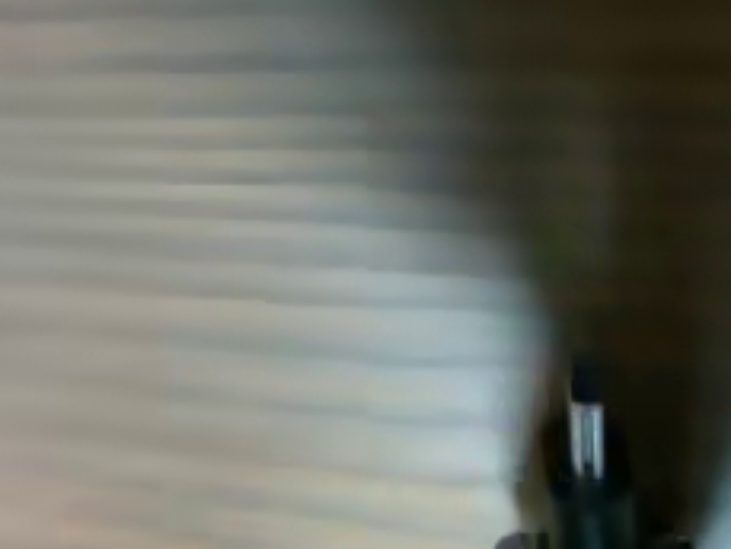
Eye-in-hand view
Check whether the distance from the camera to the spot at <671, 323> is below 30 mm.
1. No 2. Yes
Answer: 1
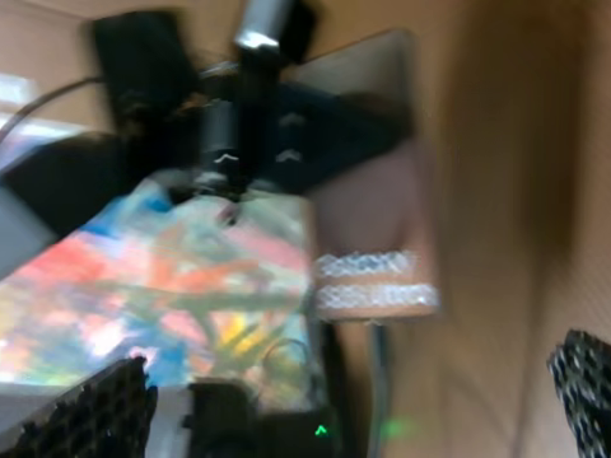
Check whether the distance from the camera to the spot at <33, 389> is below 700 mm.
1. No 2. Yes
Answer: 2
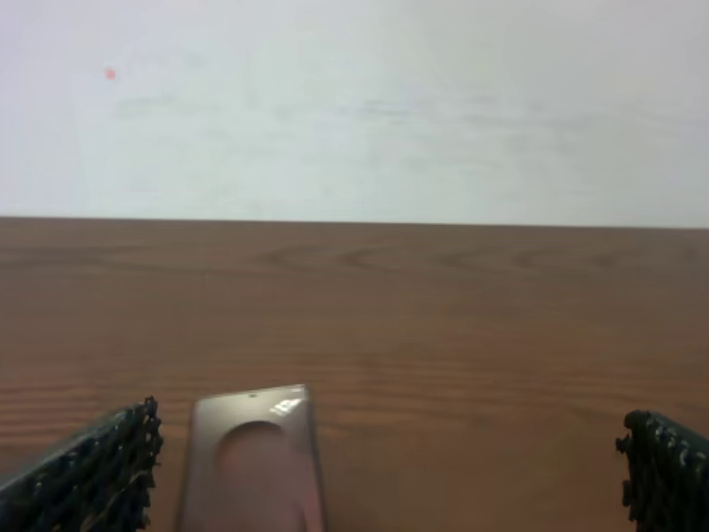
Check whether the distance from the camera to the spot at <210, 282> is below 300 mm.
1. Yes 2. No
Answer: 2
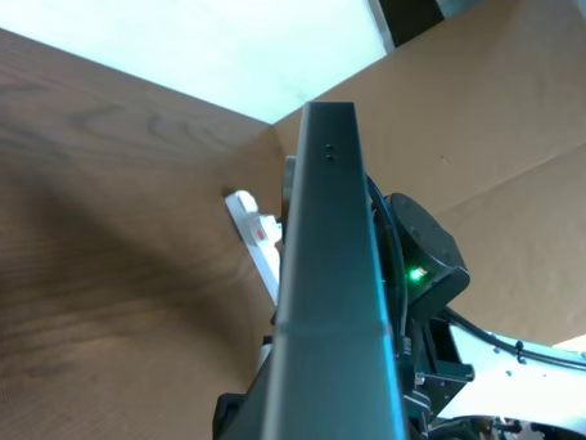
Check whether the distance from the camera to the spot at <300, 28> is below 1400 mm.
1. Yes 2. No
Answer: 1
